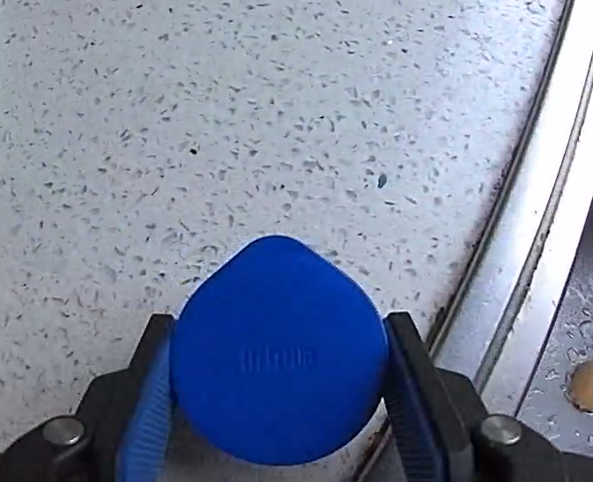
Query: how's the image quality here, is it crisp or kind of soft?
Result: it's a bit soft and grainy, though the main shapes are still easy to make out.
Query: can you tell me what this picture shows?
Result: a gripper holds a rounded blue object over a pale speckled counter, next to the metal rim of what looks like a sink.
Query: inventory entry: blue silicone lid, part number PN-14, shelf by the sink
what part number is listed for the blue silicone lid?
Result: the part number listed is PN-14.
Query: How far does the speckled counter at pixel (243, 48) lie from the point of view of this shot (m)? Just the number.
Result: 0.162
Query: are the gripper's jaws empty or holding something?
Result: holding something
